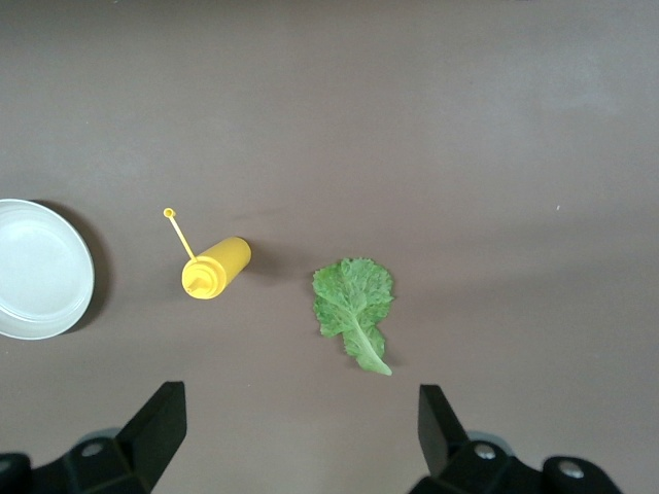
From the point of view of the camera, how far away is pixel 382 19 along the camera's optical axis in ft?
1.654

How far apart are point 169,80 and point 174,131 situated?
6.4 centimetres

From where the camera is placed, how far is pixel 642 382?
0.590m

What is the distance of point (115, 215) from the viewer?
551mm

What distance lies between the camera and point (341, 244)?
556 millimetres

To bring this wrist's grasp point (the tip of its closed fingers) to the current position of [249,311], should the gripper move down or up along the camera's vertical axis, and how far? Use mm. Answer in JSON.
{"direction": "down", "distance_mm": 30}

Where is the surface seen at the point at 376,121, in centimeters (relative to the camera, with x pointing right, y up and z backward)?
(5.8, 16.8, -52.6)

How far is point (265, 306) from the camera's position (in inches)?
22.58

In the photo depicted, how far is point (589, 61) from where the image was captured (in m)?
0.511

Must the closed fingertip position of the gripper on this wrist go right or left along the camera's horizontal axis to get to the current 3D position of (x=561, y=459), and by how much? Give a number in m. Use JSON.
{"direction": "right", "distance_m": 0.069}

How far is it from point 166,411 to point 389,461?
578mm

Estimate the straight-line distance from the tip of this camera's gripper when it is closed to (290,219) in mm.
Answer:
402

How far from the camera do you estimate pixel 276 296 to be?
0.571 meters

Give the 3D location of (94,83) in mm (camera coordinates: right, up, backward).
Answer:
(-314, 218, -521)

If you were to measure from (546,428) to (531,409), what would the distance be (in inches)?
1.63

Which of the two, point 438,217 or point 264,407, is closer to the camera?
point 438,217

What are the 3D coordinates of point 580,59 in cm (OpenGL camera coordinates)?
(32.1, 24.6, -51.1)

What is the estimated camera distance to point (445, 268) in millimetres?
561

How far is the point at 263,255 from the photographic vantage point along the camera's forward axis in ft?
1.838

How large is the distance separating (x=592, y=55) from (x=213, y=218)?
543 mm

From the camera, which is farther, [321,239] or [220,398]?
[220,398]

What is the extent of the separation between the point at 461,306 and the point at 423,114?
0.272 meters

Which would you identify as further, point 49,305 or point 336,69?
point 49,305

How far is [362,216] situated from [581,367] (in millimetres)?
397

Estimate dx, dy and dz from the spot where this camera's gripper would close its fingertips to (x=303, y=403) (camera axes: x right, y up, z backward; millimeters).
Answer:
(-33, -175, -437)
